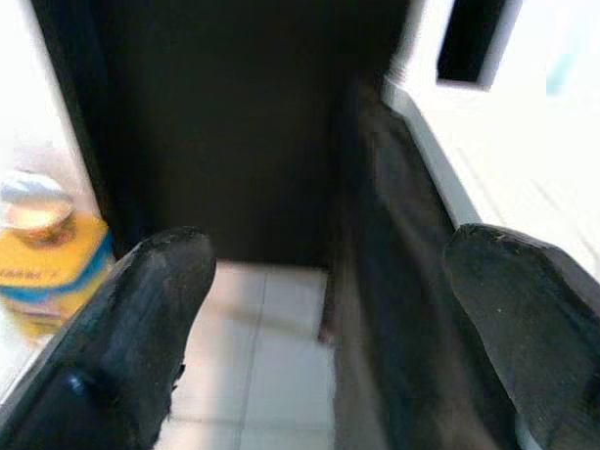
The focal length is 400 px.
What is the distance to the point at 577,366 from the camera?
2.43 inches

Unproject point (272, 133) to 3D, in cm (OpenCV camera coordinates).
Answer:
(-5.6, -19.0, 82.4)

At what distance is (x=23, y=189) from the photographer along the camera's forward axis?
836 mm

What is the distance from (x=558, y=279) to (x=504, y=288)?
0.040 ft

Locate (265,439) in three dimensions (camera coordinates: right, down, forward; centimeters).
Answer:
(-7.1, 45.0, 83.5)

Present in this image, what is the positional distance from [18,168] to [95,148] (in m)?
0.16

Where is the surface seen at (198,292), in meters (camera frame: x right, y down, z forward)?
(-0.023, 0.015, 0.091)

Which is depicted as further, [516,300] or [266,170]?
[266,170]

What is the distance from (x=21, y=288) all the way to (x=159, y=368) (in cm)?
89.0

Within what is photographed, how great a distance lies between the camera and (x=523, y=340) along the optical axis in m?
0.07

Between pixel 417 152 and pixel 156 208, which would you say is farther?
pixel 156 208

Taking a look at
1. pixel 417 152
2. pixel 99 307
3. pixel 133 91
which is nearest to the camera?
pixel 99 307

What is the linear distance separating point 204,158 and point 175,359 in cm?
81.2

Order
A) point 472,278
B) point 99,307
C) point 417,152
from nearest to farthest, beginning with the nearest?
point 99,307
point 472,278
point 417,152

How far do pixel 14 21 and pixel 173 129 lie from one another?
30.3 centimetres

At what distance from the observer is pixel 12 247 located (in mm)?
835

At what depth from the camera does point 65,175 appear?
830 mm

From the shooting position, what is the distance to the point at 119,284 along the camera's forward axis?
0.219 feet

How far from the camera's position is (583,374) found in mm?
61

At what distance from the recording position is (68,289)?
0.81m

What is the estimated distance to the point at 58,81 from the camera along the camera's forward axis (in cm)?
70.9

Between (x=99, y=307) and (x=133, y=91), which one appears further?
(x=133, y=91)

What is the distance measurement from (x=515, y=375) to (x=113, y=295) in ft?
0.24
